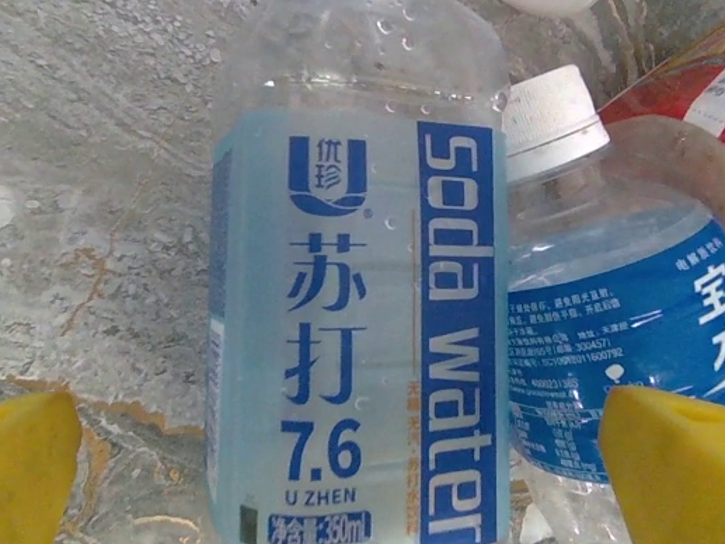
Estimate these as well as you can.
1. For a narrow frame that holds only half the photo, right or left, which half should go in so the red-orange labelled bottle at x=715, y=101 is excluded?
Left.
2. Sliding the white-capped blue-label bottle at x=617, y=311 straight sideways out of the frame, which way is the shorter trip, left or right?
Right.
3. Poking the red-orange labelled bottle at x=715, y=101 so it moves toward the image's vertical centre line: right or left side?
Right.
